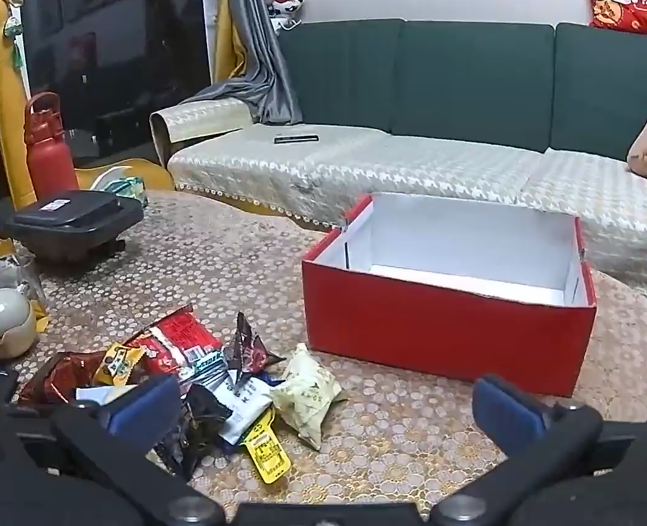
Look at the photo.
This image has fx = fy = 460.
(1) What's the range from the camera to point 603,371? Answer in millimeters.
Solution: Approximately 405 millimeters.
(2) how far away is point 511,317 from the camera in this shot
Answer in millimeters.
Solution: Approximately 361 millimeters.
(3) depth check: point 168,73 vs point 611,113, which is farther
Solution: Point 168,73.
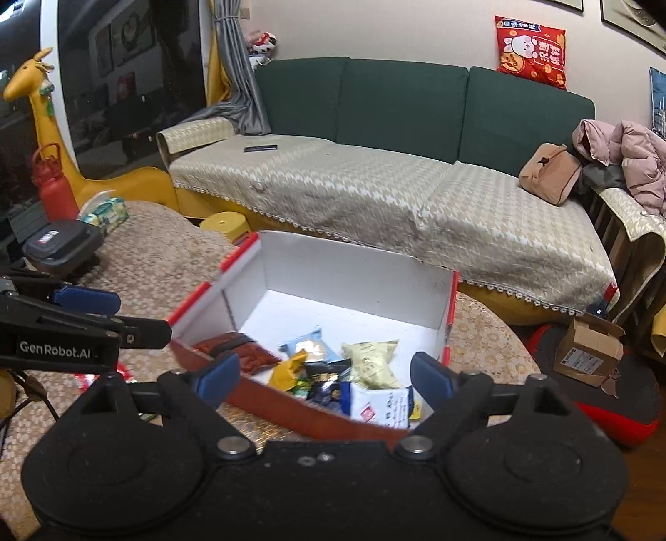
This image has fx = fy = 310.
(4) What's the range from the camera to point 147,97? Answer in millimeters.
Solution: Approximately 1510 millimeters.
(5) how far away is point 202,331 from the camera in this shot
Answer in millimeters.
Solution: Approximately 346 millimeters.
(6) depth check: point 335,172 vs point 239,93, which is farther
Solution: Point 239,93.
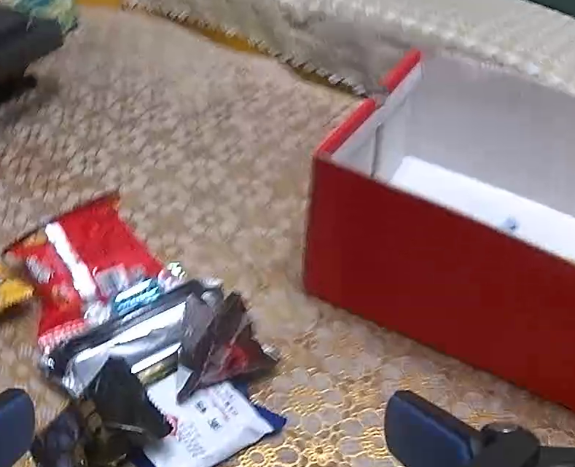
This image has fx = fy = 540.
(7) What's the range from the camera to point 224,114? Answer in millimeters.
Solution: Approximately 542 millimeters.
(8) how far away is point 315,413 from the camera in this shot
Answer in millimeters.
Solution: Approximately 290 millimeters.
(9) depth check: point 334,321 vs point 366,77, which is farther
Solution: Point 366,77.
